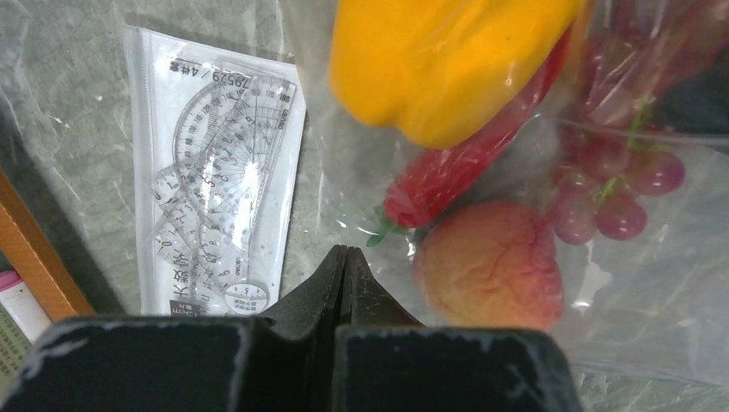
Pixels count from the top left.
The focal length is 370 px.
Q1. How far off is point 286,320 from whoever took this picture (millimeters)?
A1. 75 mm

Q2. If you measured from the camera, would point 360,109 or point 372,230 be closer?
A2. point 360,109

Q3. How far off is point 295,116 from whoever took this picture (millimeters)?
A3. 172 mm

